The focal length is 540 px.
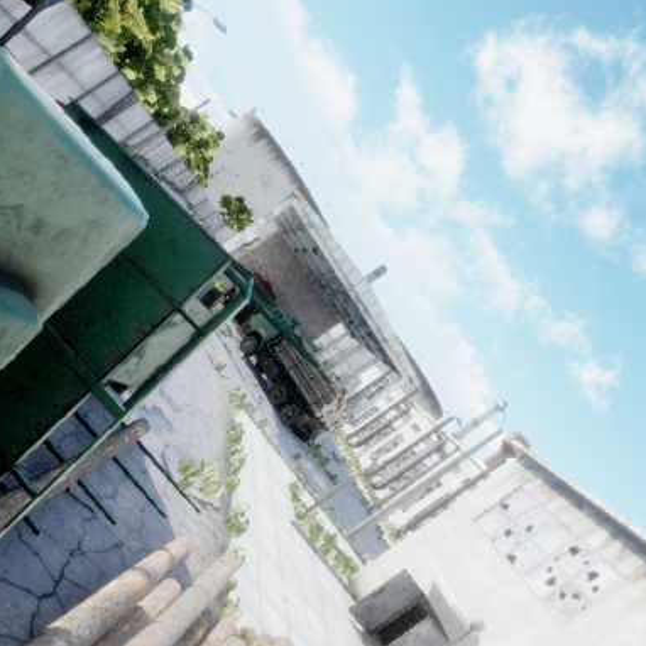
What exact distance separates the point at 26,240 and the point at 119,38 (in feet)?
59.3

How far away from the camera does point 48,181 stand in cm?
353

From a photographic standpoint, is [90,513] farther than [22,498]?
Yes

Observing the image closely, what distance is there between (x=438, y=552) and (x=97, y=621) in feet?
49.2

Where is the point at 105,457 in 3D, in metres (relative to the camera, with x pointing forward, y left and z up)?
(7.91, 3.12, -2.00)

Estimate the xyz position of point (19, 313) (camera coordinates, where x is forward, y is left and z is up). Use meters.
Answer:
(3.72, 1.96, 0.03)

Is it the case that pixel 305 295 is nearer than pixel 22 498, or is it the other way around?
pixel 22 498

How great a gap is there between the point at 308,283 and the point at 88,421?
4565 cm

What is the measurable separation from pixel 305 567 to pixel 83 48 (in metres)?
13.7

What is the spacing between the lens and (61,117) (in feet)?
11.5

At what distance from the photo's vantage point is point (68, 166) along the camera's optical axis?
356 centimetres

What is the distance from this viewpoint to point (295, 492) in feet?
65.4

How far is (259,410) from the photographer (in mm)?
26043

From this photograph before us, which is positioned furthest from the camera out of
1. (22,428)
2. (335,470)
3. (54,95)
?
(335,470)

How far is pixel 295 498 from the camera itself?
18877 mm

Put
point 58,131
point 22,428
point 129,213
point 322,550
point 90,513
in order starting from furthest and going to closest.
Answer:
point 322,550
point 90,513
point 22,428
point 129,213
point 58,131

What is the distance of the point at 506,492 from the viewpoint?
17847 millimetres

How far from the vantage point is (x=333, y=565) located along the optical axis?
18.3m

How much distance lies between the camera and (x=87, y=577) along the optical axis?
6368 millimetres

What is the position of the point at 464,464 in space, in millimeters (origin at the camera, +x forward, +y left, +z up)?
(54952, -15083, -15189)

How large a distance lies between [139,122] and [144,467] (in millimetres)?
13580

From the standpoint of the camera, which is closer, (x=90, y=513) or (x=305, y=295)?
(x=90, y=513)

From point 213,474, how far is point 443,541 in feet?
30.8
